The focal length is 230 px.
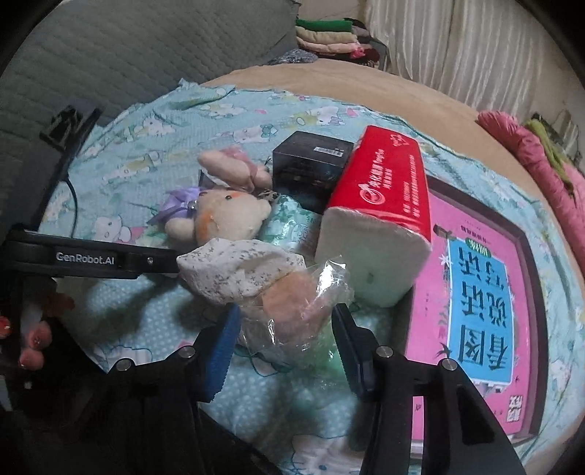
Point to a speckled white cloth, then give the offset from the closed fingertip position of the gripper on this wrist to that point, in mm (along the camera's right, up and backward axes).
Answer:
[241,271], offset (-27, 25, 7)

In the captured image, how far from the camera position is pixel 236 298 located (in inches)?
4.87

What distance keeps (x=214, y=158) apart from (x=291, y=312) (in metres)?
0.150

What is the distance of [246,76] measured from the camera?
651mm

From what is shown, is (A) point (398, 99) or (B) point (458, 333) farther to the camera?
(A) point (398, 99)

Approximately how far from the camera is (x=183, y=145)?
33.7cm

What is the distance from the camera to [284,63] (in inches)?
37.50

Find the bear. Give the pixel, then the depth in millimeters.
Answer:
(226, 215), 145 millimeters

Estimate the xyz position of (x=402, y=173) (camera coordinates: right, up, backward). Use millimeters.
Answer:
(91, 62, -157)

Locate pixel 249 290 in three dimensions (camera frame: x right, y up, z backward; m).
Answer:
(-0.022, -0.022, -0.124)

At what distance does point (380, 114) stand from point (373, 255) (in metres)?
0.494

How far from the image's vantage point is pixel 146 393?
0.055m

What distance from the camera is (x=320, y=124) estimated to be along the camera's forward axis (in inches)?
15.64

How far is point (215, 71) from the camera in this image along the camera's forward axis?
69.7cm

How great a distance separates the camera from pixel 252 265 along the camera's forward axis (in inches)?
4.88

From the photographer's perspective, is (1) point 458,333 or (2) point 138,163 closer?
(1) point 458,333

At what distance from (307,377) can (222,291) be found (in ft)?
0.286

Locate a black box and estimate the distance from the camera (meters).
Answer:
[310,161], 0.207 meters

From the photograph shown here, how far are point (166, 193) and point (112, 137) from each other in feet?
1.033

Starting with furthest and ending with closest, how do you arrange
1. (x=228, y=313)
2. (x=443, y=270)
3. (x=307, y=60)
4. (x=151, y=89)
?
(x=307, y=60), (x=151, y=89), (x=443, y=270), (x=228, y=313)

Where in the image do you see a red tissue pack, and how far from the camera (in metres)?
(384, 204), 0.130 metres
